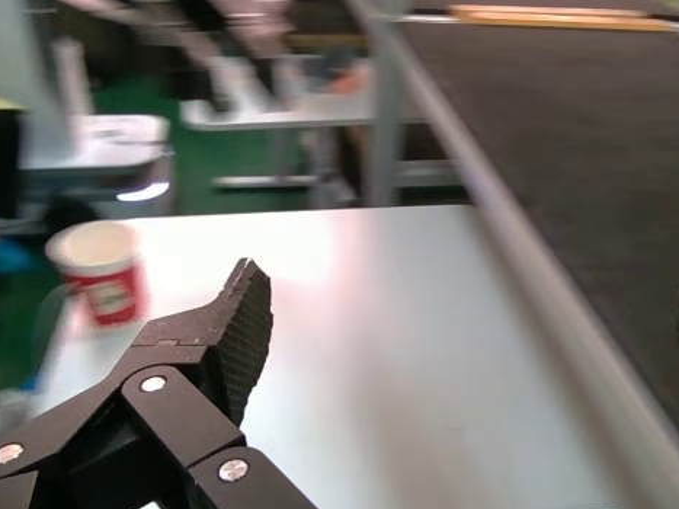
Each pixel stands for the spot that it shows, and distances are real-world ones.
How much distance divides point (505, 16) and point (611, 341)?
73.4 cm

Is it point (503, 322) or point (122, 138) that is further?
point (122, 138)

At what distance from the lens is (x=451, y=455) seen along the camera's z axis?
0.565 m

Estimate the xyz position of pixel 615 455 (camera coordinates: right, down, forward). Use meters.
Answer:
(0.253, 0.185, 0.555)

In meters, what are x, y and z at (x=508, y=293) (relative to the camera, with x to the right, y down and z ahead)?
(0.204, 0.046, 0.743)

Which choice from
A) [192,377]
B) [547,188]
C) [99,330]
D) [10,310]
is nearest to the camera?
[192,377]

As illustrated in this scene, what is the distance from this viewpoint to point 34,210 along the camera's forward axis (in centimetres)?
218.9

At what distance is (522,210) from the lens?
52.9 cm

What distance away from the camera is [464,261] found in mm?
797

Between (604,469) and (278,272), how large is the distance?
1.415ft

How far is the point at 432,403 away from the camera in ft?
2.014

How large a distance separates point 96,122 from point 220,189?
48.5 centimetres

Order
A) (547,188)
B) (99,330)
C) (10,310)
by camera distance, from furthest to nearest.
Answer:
(10,310) > (99,330) > (547,188)

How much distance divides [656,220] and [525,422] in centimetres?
22.6

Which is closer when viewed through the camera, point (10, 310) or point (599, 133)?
point (599, 133)

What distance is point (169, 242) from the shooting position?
2.790 feet

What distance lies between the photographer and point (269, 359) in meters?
0.674

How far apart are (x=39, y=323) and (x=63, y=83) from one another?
735 mm

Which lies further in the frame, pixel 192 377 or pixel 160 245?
pixel 160 245

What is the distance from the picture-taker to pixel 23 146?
1.741m

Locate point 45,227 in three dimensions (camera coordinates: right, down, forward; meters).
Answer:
(-0.950, -0.090, 2.232)

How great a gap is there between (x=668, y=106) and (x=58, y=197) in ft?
6.450

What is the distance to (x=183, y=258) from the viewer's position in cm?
82.2
